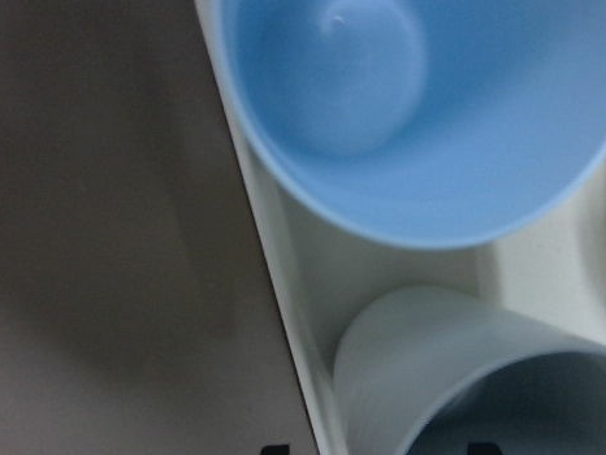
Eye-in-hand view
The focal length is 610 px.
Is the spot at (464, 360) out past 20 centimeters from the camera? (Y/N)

N

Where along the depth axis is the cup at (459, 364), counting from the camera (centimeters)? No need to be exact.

14 centimeters

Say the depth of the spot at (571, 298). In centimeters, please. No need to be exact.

21 centimeters

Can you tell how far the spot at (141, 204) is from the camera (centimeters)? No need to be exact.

19 centimeters

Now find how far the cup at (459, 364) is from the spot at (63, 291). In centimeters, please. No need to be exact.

12 centimeters

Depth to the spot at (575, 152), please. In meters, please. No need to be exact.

0.12 meters

